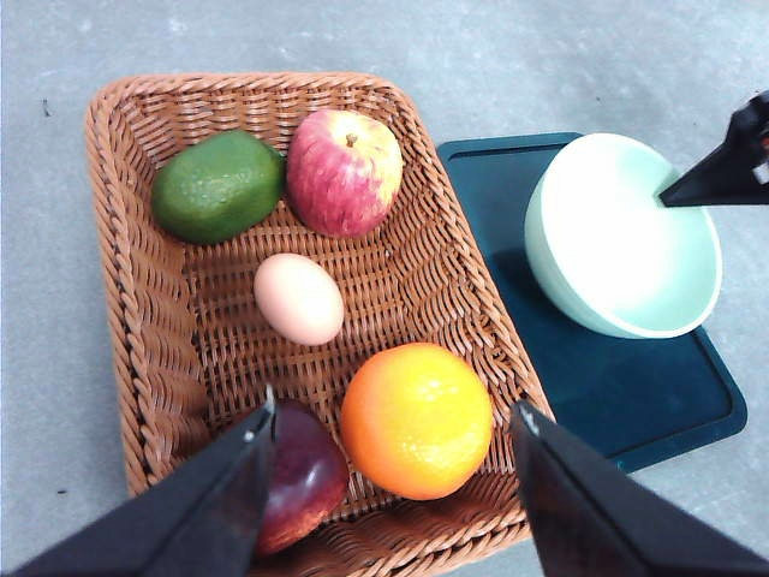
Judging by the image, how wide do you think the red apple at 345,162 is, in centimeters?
Just about 6.8 centimeters.
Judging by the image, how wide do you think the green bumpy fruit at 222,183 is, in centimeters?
Just about 5.4 centimeters.
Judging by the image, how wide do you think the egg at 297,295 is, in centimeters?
Just about 5.8 centimeters.
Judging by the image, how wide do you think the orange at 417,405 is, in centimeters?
Just about 7.5 centimeters.
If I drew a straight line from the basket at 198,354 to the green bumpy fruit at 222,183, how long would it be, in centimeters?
Roughly 9.6 centimeters.
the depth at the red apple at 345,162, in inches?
It's 12.2 inches away.
